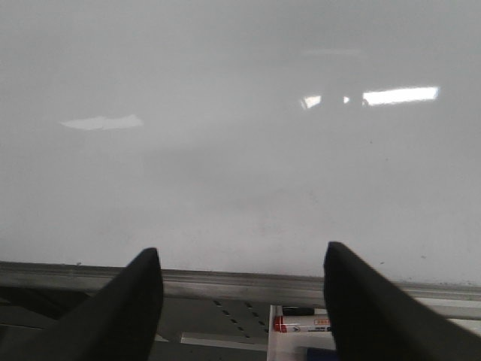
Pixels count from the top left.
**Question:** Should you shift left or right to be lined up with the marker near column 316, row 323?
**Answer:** That's right.

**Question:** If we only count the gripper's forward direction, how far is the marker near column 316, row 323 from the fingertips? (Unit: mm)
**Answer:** Around 184 mm forward.

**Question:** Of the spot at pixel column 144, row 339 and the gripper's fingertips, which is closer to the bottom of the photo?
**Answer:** The spot at pixel column 144, row 339 is closer to the bottom edge than the gripper's fingertips.

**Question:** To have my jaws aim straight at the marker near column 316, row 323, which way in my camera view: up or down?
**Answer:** Shift down, then it points at the marker near column 316, row 323.

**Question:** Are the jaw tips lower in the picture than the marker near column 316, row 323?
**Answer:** No.

